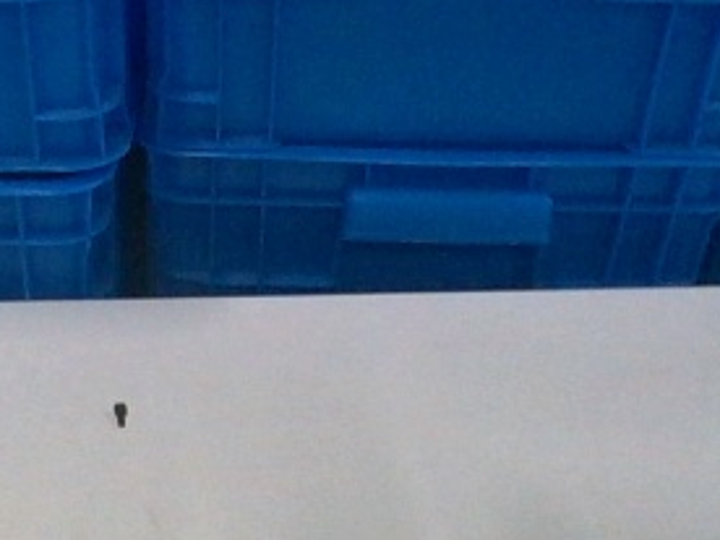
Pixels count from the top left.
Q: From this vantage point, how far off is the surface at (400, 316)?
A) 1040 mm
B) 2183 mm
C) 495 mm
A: C
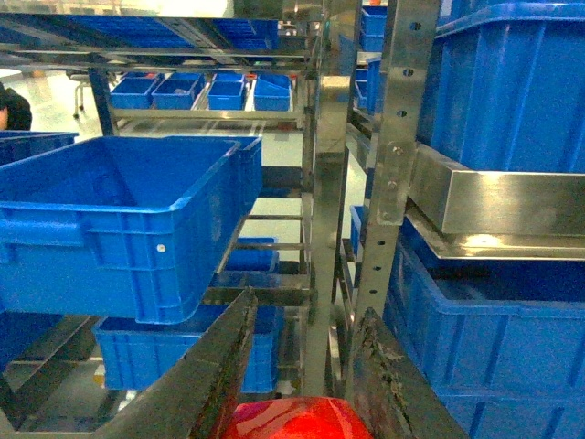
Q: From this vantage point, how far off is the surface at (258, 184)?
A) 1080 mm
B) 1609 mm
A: A
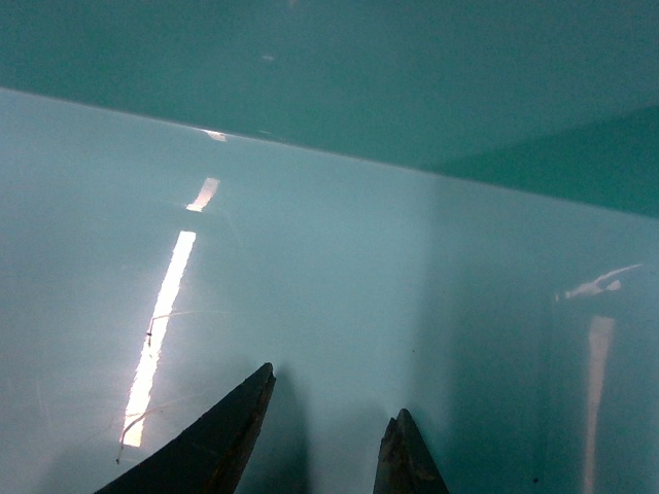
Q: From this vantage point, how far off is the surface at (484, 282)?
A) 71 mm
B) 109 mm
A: B
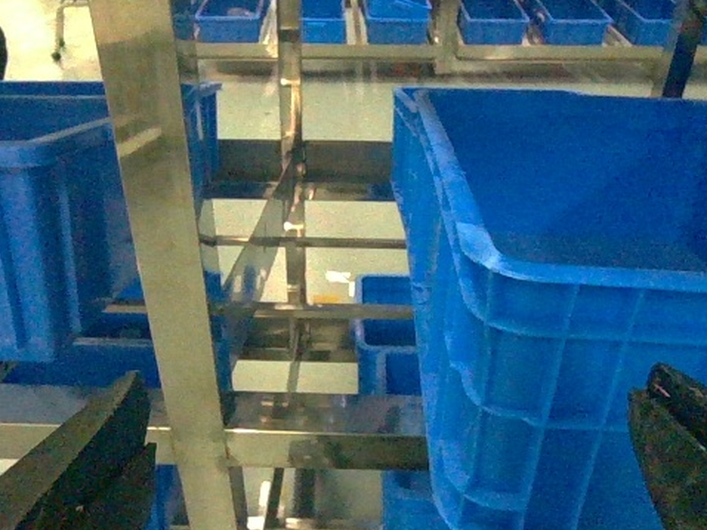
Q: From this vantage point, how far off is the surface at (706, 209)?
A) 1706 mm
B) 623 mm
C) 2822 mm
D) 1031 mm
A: B
